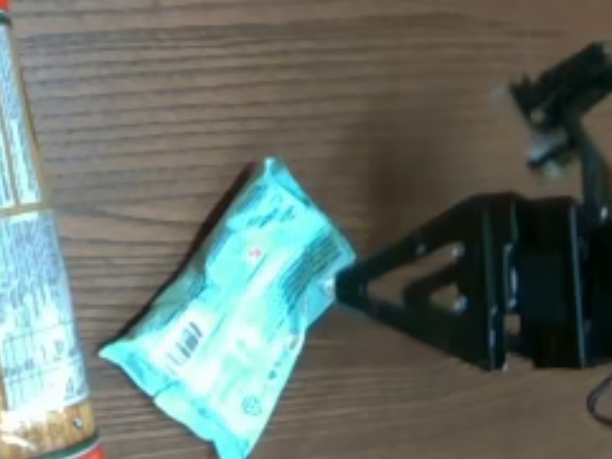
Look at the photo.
Find the distance between the pale blue packet near [209, 351] and the camera. In centimetres, please. Tell me briefly.
From the viewpoint of this photo, the pale blue packet near [209, 351] is 37.2 centimetres away.
How long would the pale blue packet near [209, 351] be if I held it up to a ruler? In centimetres, please. Tell me briefly.
Tip to tip, the pale blue packet near [209, 351] measures about 11.9 centimetres.
